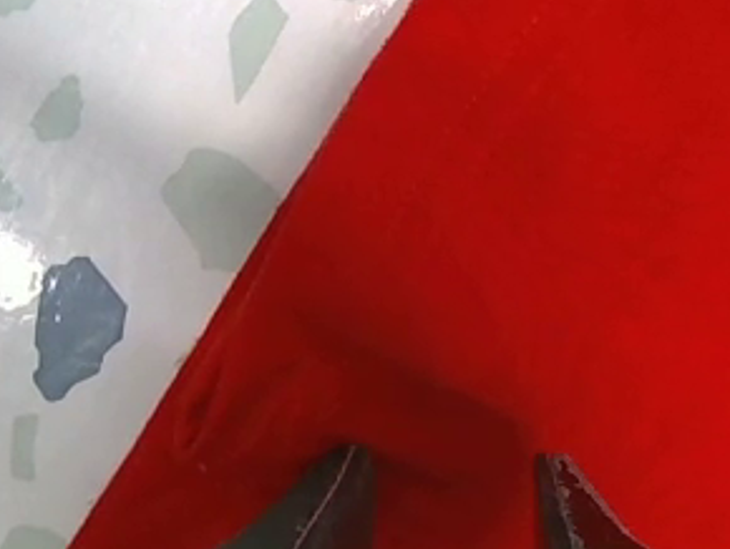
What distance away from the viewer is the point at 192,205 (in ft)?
0.483

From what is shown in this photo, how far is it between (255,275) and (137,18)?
3.9cm

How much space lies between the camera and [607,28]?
0.141 m

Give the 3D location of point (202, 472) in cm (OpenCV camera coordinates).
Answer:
(-2.5, 3.1, 15.5)

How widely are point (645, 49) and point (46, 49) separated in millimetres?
84

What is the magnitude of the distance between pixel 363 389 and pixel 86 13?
0.067 metres

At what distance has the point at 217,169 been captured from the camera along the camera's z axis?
0.146 meters

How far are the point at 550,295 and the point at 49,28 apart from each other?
8.1 cm

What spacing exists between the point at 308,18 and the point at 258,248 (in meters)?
0.034

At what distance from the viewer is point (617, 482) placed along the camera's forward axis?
0.162 meters

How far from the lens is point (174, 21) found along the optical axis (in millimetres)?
141

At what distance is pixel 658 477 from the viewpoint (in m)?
0.163

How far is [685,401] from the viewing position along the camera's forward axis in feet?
0.522

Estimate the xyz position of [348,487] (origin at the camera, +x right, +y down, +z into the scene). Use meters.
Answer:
(-0.002, 0.027, 0.126)

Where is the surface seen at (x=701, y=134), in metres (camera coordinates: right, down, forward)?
(0.052, -0.022, 0.146)

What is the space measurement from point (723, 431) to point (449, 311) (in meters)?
0.054

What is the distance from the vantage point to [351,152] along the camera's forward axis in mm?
143

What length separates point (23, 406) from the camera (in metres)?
0.152
